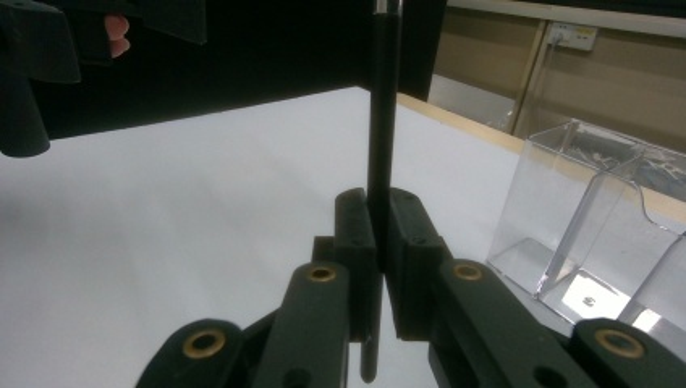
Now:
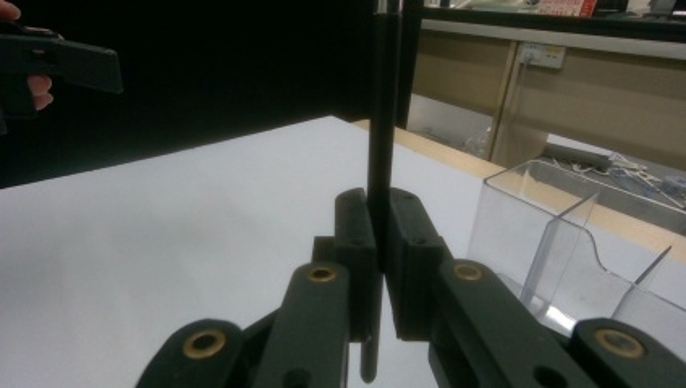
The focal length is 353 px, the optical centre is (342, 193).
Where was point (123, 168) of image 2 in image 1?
[153, 128]
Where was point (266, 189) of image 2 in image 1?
[293, 152]
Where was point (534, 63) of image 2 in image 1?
[563, 45]
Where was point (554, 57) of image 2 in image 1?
[584, 38]
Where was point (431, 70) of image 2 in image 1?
[453, 49]
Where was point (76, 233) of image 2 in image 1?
[113, 184]
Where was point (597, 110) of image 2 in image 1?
[627, 96]
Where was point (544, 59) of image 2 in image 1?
[574, 40]
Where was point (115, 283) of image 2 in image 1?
[152, 230]
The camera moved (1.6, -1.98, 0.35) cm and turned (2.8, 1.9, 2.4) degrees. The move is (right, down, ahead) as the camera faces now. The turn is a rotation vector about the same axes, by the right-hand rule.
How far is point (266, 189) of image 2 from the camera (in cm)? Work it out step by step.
In image 1: (293, 152)
Lens distortion: small
Without the rotation = (293, 152) rotated by (-2.8, -1.9, -2.4) degrees = (280, 172)
Disparity in y = 172 - 189 = -17 px
Pixels from centre = 172 - 193 = -21 px
Depth = (focal length × move down - pixels from centre × move ahead) / disparity = (353 × (-1.98) - (-21) × 0.35) / (-17) = (-698.94 - (-7.35)) / (-17) = -691.59 / (-17) = 40.7 cm
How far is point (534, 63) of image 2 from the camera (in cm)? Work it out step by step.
In image 1: (563, 45)
Lens distortion: small
Without the rotation = (563, 45) rotated by (-2.8, -1.9, -2.4) degrees = (537, 59)
Disparity in y = 59 - 63 = -4 px, too small to triangulate
Depth ≈ 139.2 cm
